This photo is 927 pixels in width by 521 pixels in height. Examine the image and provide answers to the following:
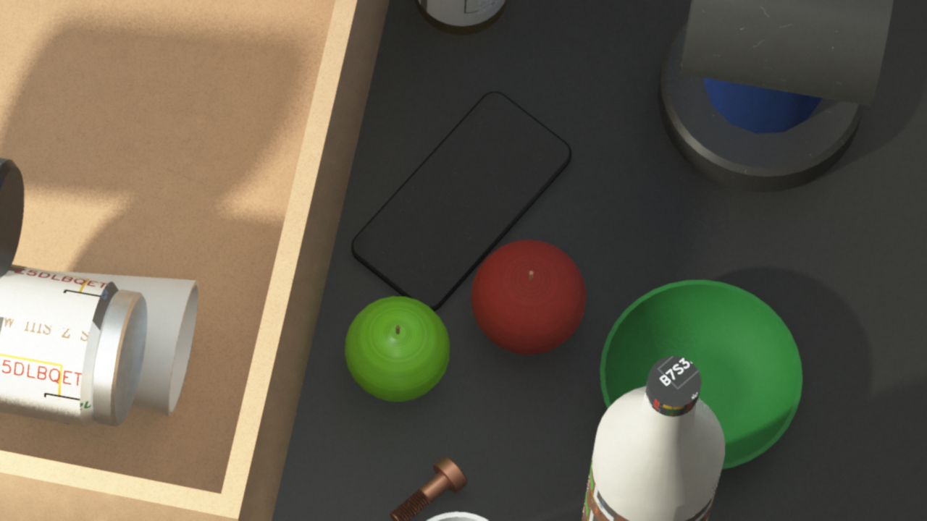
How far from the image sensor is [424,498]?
2.53 meters

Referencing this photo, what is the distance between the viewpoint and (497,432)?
256.3 cm

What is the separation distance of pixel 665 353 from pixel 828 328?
10.7 centimetres

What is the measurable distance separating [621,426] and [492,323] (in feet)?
0.72

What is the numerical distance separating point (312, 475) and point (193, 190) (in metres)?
0.21

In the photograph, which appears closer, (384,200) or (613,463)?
(613,463)

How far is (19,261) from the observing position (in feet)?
8.51

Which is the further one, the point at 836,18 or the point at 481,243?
the point at 481,243

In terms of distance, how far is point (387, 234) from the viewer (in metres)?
2.60

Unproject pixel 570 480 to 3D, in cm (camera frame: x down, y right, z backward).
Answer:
(13.9, 6.7, -255.2)

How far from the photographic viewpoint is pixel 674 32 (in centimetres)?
263.0

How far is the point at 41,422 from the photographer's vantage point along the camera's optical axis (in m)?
2.56

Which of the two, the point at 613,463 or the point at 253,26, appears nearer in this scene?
the point at 613,463

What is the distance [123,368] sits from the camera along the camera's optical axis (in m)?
2.43

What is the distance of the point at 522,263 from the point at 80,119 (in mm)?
315

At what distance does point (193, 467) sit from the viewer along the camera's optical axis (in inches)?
100.25

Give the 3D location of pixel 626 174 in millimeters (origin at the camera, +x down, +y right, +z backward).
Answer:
(-56, 106, -2628)
